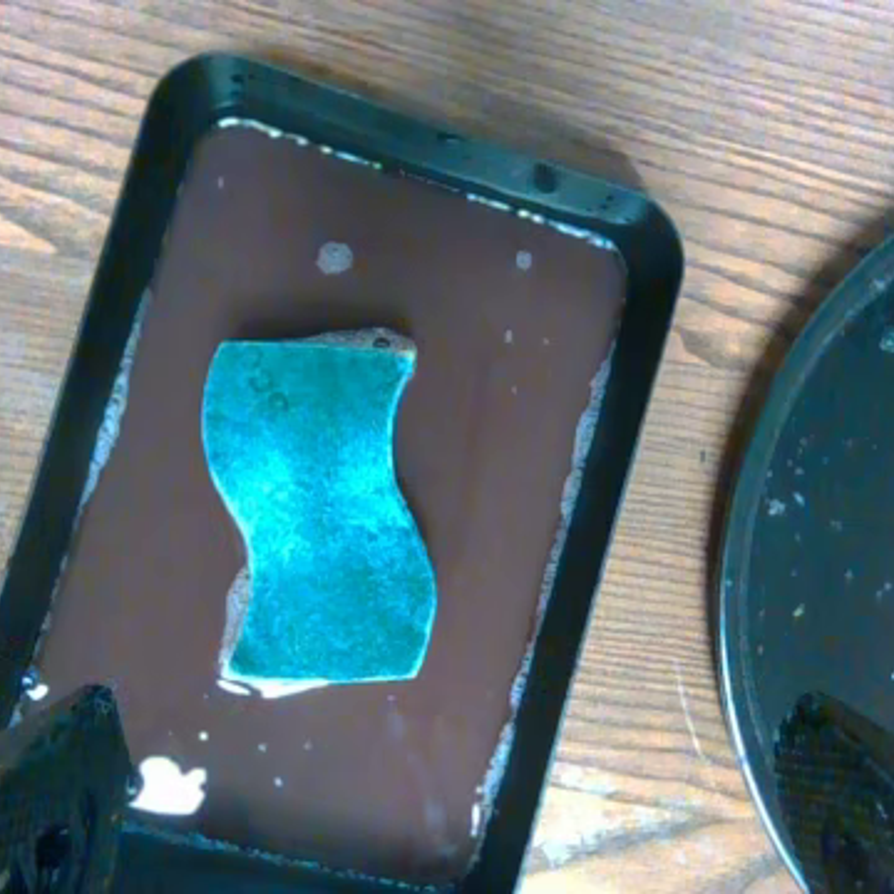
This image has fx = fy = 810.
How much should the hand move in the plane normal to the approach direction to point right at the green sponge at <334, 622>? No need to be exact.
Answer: left 4cm, then down 10cm
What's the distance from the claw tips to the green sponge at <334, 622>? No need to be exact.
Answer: around 19cm
